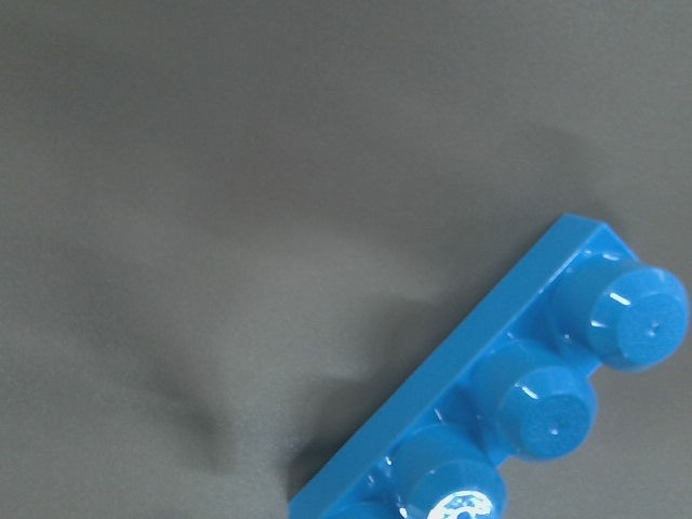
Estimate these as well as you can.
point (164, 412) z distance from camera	157 millimeters
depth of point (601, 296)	131 millimeters
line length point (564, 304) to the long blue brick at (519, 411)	33 millimeters
